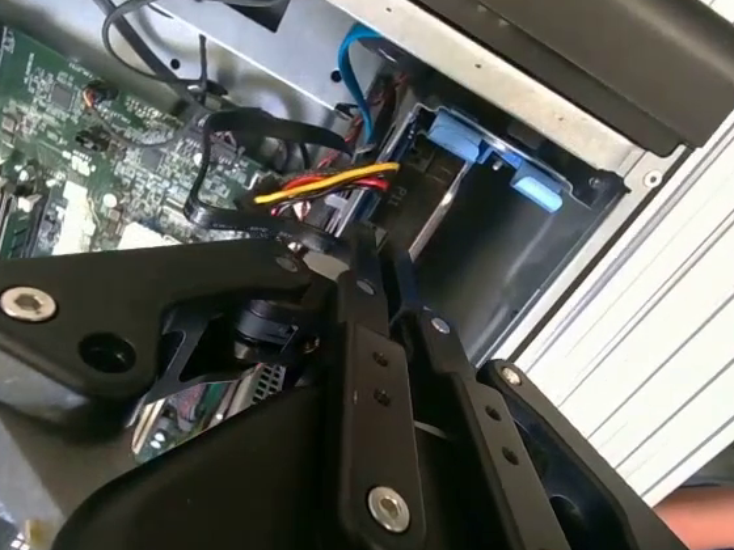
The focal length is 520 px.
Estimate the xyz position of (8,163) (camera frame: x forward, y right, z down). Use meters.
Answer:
(0.314, -0.222, -0.070)

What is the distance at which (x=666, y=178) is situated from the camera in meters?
0.15

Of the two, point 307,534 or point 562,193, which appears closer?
point 307,534

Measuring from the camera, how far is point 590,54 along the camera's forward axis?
0.14 meters

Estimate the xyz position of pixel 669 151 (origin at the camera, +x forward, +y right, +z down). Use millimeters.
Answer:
(149, 86, -35)

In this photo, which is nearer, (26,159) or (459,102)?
(459,102)

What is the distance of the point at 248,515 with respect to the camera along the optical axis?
0.06 metres

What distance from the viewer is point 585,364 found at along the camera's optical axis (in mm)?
386

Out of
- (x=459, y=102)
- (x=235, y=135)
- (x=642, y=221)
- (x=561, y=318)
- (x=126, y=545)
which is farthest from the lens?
(x=561, y=318)

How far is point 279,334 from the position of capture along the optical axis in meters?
0.11

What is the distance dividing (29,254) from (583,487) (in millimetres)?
379

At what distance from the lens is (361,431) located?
73 millimetres

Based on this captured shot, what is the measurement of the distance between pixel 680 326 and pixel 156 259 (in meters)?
0.38

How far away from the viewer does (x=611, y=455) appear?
0.42m

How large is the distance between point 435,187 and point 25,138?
271 mm

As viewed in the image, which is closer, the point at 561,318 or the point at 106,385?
the point at 106,385

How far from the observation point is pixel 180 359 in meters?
0.09

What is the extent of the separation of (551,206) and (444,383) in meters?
0.09

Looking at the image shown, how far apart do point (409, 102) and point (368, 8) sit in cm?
3.4

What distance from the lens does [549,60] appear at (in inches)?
5.50

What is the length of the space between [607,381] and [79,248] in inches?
15.26

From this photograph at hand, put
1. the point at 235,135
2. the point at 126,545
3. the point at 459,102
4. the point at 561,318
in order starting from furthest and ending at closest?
the point at 561,318, the point at 235,135, the point at 459,102, the point at 126,545

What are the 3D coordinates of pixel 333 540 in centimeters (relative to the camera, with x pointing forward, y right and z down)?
(6.0, -0.4, 3.1)
